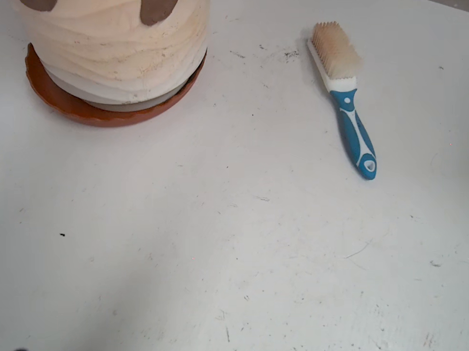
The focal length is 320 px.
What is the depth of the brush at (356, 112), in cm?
36.8
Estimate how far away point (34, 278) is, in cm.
28.9
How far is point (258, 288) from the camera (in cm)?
28.0
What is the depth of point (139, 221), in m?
0.311
